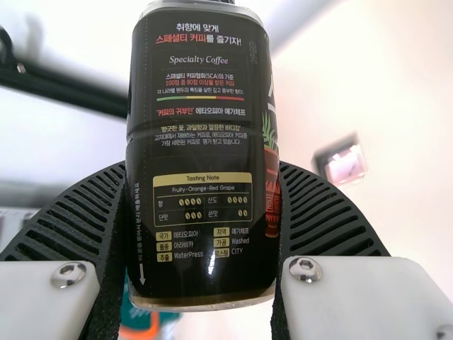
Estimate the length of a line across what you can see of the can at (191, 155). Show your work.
Physical span ≈ 5.2 cm
Endpoints: (126, 155), (277, 155)
Apparent span = 277 − 126 = 151 px
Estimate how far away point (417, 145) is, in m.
0.28
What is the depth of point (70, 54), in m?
0.49
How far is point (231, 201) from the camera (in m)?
0.09
